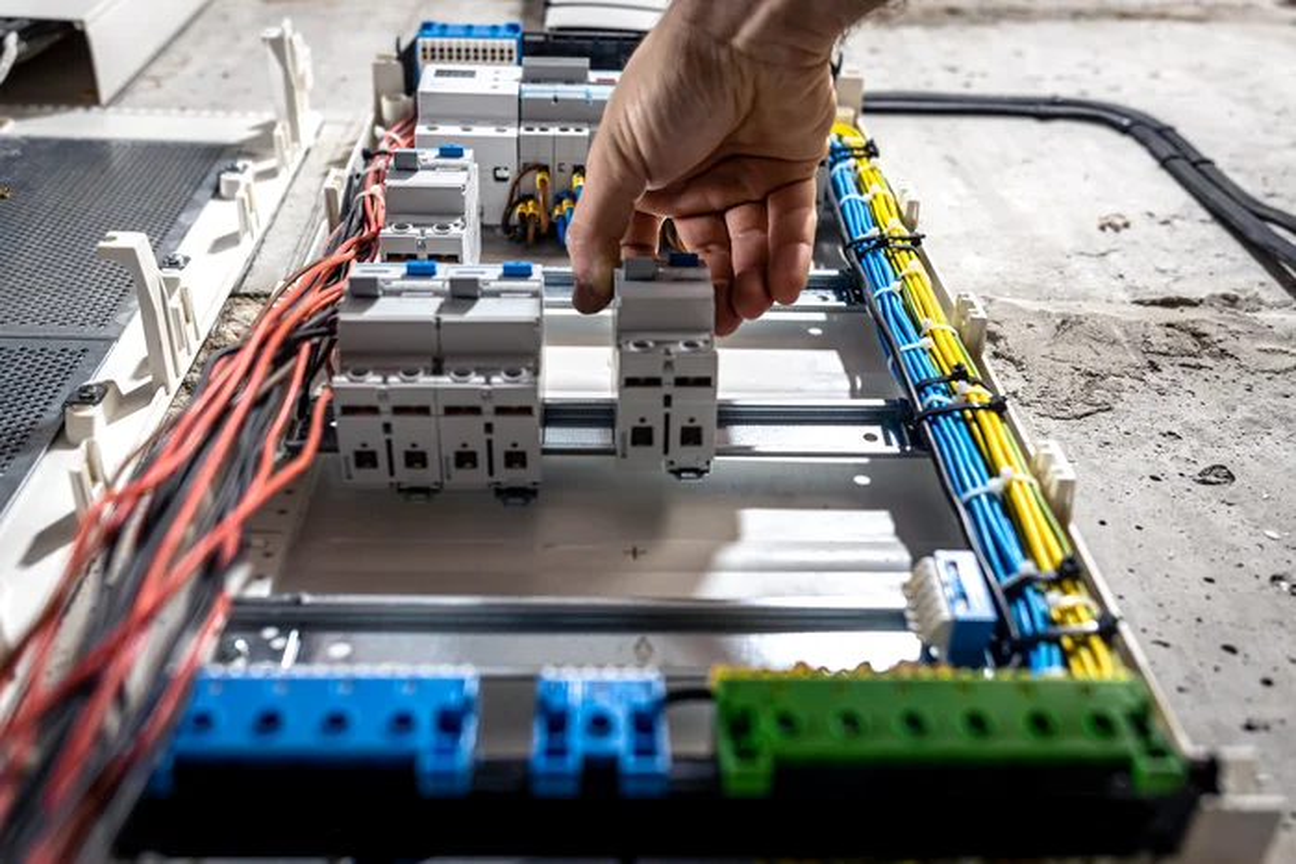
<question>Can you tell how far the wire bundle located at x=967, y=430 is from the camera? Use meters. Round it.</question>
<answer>0.56 meters</answer>
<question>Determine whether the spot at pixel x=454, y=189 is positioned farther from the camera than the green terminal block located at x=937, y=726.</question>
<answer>yes</answer>
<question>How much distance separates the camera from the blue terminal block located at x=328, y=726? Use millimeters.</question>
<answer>433 millimeters</answer>
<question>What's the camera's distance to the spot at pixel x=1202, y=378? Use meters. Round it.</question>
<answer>0.70 meters</answer>
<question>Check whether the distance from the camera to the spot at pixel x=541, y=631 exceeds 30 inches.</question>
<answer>no</answer>
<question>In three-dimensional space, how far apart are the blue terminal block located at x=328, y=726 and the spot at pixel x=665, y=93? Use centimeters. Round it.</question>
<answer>23 centimeters</answer>
